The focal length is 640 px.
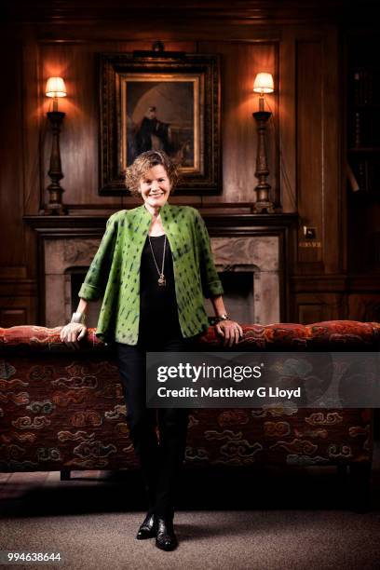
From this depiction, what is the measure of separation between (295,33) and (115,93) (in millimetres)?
1612

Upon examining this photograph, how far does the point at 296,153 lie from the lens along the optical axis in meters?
5.44

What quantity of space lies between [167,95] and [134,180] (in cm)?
328

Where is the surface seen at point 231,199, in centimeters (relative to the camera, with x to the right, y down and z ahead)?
(35, -73, 543)

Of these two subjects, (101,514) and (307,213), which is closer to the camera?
(101,514)

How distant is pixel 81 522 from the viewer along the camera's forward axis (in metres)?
2.49

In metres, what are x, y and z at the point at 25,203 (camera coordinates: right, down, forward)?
(-1.38, -0.69, 5.37)

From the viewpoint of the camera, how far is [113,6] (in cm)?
530

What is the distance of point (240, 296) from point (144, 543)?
3400 millimetres

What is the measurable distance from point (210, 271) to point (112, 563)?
3.56 ft

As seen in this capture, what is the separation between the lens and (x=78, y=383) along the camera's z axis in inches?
100

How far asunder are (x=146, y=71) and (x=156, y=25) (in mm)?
402

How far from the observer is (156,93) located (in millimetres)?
5395

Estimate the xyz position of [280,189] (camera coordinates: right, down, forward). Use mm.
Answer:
(774, -814, 5434)

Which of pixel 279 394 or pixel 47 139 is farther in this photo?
pixel 47 139

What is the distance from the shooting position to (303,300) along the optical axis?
5383mm

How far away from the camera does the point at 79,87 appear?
17.6ft

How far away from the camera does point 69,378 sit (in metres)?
2.54

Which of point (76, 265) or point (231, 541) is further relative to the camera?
point (76, 265)

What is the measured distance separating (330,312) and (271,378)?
2922mm

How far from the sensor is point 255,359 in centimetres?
255
